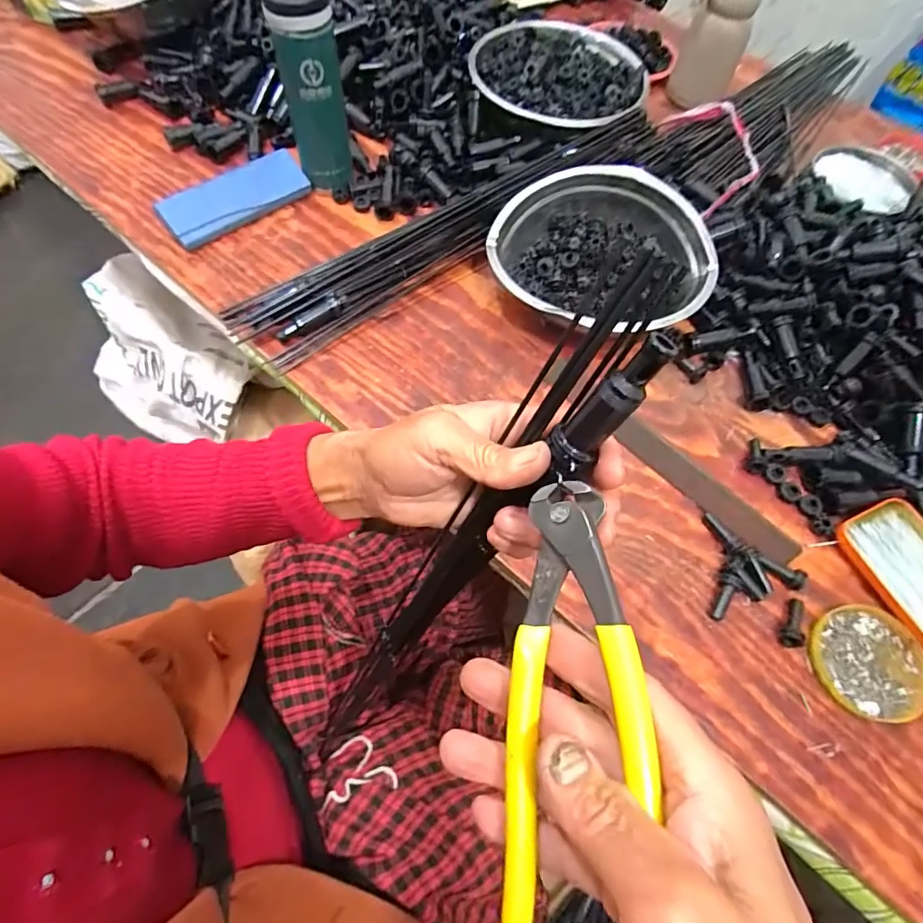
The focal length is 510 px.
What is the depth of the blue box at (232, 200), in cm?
58.1
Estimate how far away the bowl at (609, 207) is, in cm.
53.1
